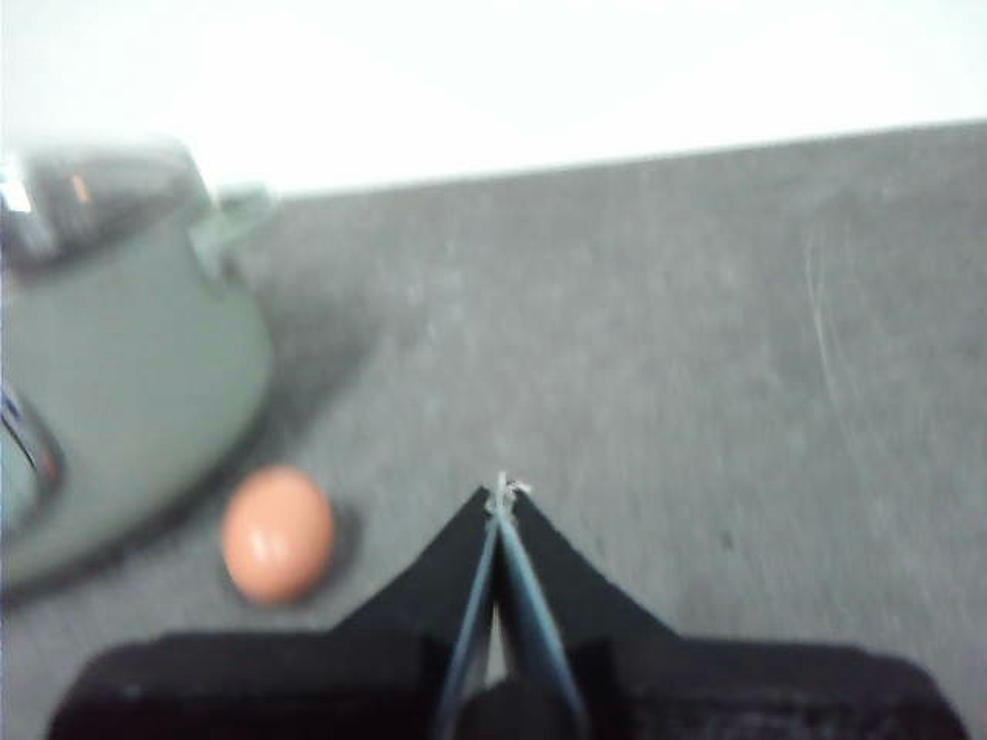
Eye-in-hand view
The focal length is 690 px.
* **forward end effector travel left to the egg:** 125 mm
* **TCP centering move for the egg:** Left by 91 mm; down by 91 mm
